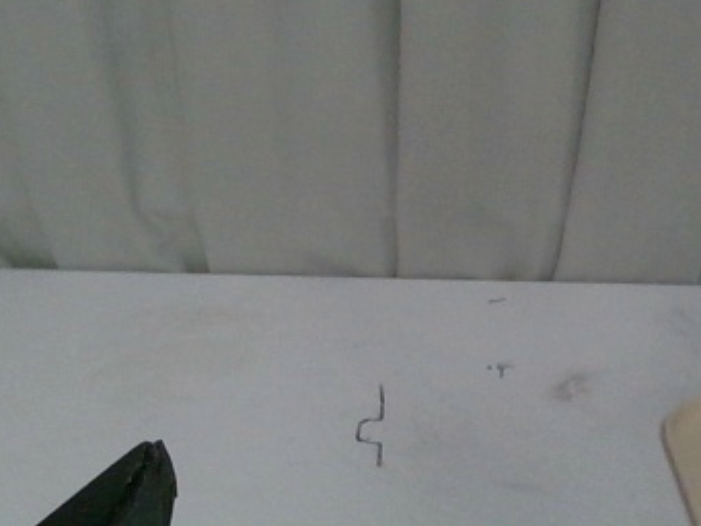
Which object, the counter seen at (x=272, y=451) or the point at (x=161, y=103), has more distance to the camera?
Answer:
Between the point at (x=161, y=103) and the counter seen at (x=272, y=451), the one that lies farther from the camera is the point at (x=161, y=103).
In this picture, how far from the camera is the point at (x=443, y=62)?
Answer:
The point at (x=443, y=62) is at a depth of 20 inches.
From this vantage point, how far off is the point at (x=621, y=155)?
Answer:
The depth of the point at (x=621, y=155) is 21 inches.
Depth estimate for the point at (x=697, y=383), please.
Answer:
The depth of the point at (x=697, y=383) is 20 inches.
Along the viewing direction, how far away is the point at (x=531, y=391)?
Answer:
The camera is separated from the point at (x=531, y=391) by 20 inches.
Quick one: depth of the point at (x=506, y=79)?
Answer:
The depth at the point at (x=506, y=79) is 20 inches.
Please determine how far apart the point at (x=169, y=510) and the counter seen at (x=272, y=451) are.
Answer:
The vector from the point at (x=169, y=510) to the counter seen at (x=272, y=451) has a length of 15 inches.
